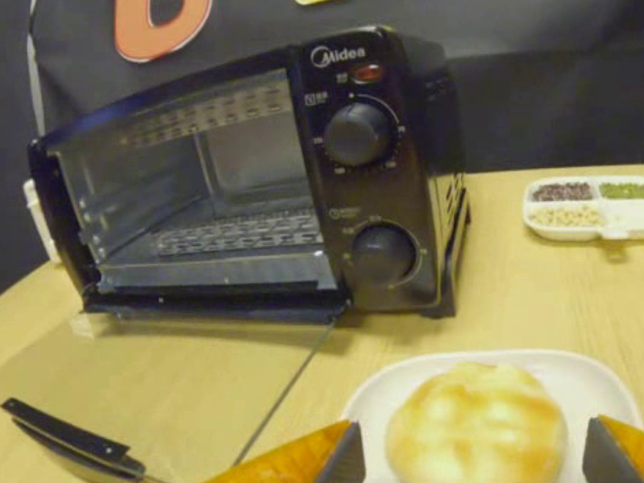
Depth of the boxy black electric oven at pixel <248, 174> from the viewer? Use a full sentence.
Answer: From the viewpoint of this photo, the boxy black electric oven at pixel <248, 174> is 49.0 cm away.
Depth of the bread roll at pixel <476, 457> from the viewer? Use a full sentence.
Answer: From the viewpoint of this photo, the bread roll at pixel <476, 457> is 12.8 cm away.
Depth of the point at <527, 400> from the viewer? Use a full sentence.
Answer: From the viewpoint of this photo, the point at <527, 400> is 14.3 cm away.
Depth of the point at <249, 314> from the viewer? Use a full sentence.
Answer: From the viewpoint of this photo, the point at <249, 314> is 32.1 cm away.
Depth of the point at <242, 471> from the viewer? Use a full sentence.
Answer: From the viewpoint of this photo, the point at <242, 471> is 11.4 cm away.
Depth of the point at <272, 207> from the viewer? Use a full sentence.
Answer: From the viewpoint of this photo, the point at <272, 207> is 47.1 cm away.
